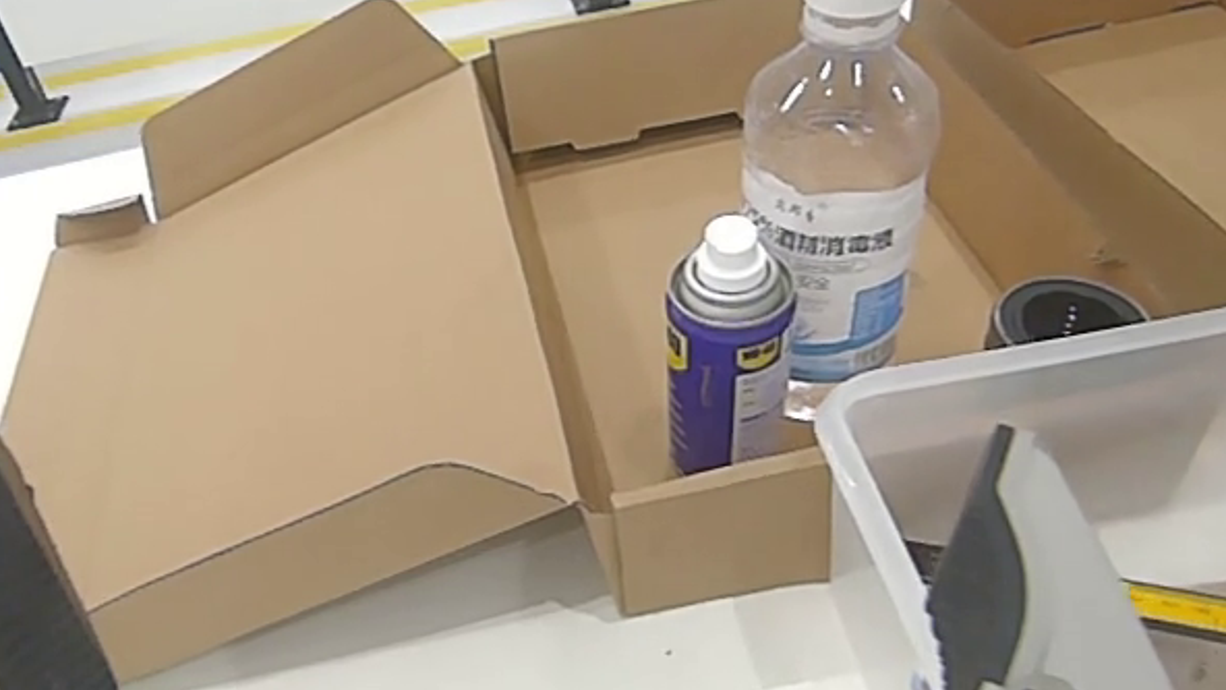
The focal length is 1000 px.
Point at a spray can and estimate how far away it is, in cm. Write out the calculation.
Position in the image: (730, 338)
Edges: (667, 346), (785, 342)
Apparent size = sqrt((785 - 667)^2 + (346 - 342)^2) = 118 px
Physical size ≈ 4.0 cm
Distance from the camera = focal length * physical size / apparent size = 1000 * 4.0 / 118 = 33.9 cm
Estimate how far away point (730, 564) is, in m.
0.348
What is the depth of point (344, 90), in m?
0.543
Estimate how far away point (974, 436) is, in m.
0.306
